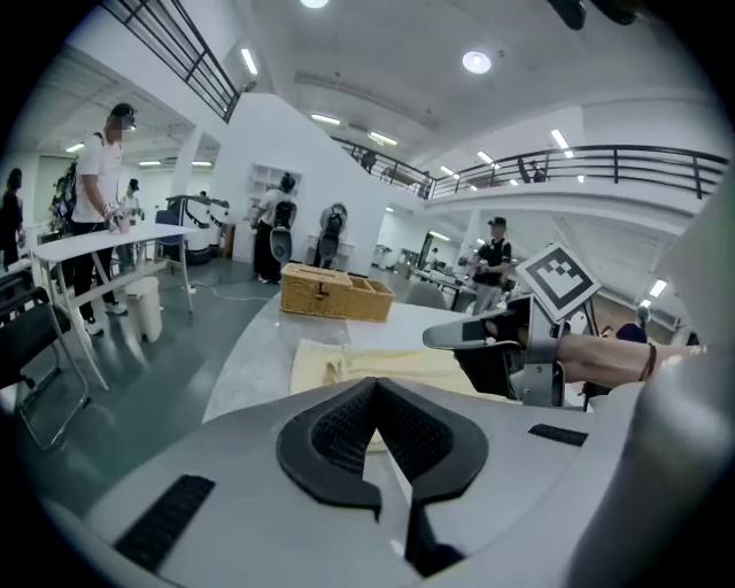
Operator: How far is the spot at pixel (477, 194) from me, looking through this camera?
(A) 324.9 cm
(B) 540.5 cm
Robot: (A)
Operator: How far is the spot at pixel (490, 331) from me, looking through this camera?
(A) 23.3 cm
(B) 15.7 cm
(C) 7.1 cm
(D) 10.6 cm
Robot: (B)
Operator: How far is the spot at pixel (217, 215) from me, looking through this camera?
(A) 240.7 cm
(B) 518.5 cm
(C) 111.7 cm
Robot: (A)
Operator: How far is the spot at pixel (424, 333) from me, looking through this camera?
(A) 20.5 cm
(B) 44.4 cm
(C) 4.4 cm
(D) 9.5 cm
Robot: (A)
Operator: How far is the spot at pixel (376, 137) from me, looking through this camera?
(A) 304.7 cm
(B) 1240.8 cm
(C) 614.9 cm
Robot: (C)
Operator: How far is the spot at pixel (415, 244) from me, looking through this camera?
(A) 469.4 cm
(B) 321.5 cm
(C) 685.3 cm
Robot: (C)
